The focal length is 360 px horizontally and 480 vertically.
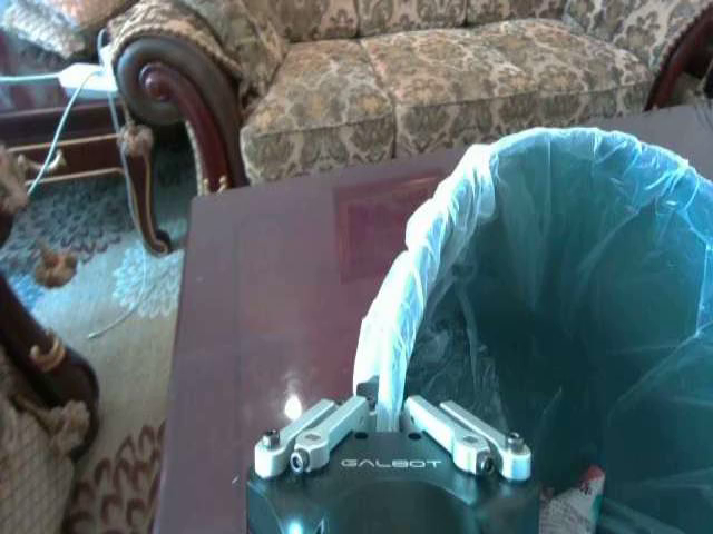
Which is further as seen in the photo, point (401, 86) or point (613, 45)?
point (613, 45)

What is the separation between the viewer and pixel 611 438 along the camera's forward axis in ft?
1.007

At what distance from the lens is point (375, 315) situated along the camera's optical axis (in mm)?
210

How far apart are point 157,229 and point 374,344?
1.480 m

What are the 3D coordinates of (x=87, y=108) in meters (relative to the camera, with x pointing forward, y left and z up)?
(1.143, 0.878, 0.382)

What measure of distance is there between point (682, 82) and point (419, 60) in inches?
44.53

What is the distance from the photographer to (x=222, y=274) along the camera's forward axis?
686 millimetres

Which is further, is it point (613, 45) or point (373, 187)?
point (613, 45)

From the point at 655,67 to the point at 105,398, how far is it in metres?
2.181

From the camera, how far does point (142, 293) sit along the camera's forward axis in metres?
1.374

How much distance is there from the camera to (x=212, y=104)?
113.8 centimetres

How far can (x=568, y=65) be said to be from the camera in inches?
55.25

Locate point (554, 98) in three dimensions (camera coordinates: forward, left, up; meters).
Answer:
(1.350, -0.713, 0.477)

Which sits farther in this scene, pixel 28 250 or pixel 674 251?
pixel 28 250

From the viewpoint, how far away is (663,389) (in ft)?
0.888

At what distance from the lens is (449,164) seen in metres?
0.883

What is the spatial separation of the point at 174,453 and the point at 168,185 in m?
1.501
